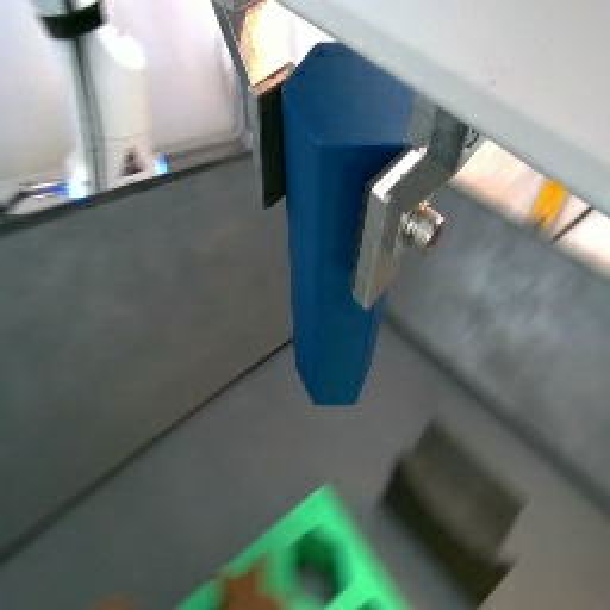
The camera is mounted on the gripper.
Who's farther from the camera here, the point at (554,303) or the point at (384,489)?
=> The point at (554,303) is deeper.
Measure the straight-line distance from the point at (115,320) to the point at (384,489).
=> ~32.9 centimeters
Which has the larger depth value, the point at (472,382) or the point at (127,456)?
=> Farther: the point at (472,382)
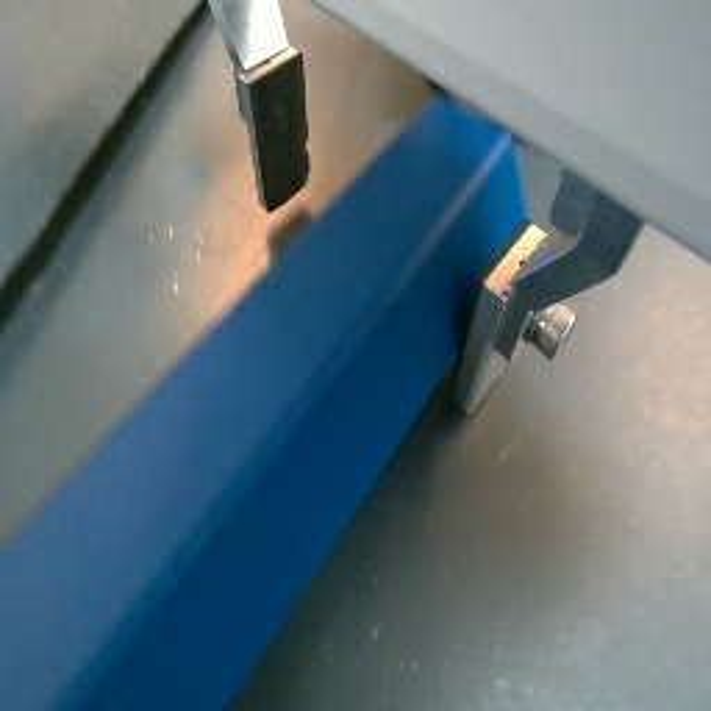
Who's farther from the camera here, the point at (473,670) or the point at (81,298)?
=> The point at (81,298) is deeper.
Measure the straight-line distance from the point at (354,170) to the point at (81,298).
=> ~11.3 centimeters
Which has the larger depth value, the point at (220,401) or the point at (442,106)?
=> Farther: the point at (442,106)
